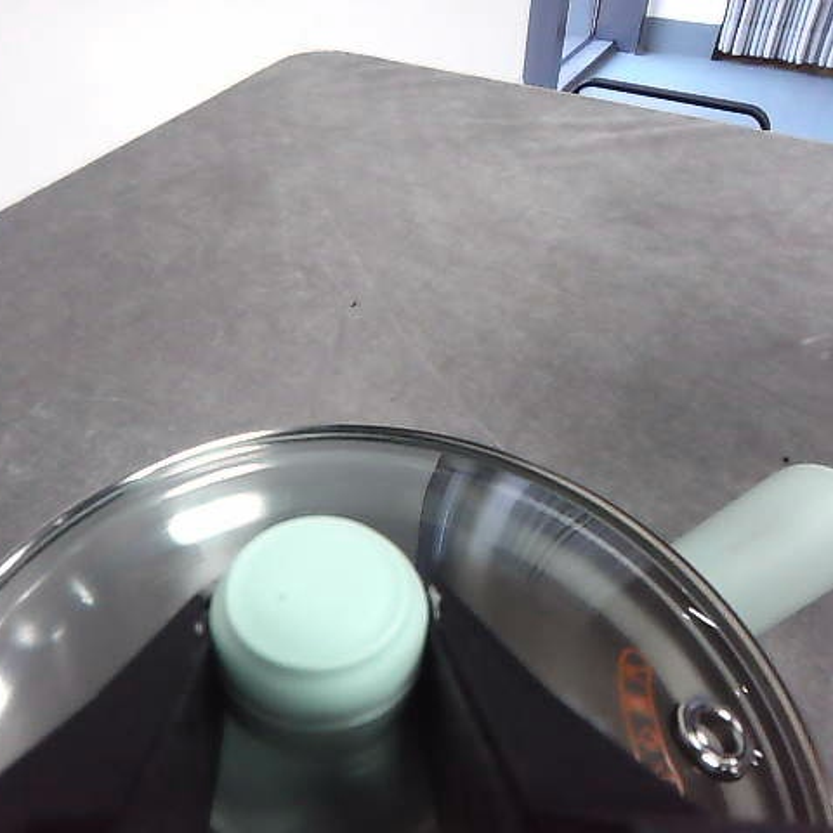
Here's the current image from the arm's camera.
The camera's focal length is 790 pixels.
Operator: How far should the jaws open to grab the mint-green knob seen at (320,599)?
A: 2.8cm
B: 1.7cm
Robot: A
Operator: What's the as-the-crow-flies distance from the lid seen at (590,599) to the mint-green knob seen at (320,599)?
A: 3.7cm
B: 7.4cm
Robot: B
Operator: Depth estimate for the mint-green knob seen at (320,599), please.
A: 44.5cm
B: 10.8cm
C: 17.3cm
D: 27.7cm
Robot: B
